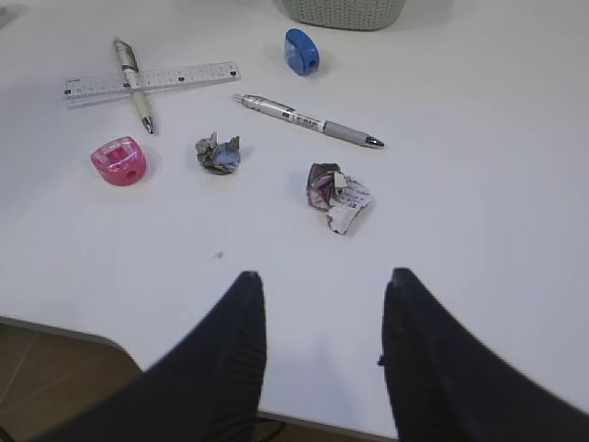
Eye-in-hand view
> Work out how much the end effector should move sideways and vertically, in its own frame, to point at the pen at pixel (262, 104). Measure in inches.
1.9 inches left, then 2.1 inches down.
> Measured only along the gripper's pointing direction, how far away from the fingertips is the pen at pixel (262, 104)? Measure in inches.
13.7 inches.
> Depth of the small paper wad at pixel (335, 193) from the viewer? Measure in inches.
15.4 inches.
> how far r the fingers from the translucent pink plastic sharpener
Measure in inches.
13.0 inches.
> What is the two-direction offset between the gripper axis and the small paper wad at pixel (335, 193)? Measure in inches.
0.6 inches right, then 3.9 inches down.
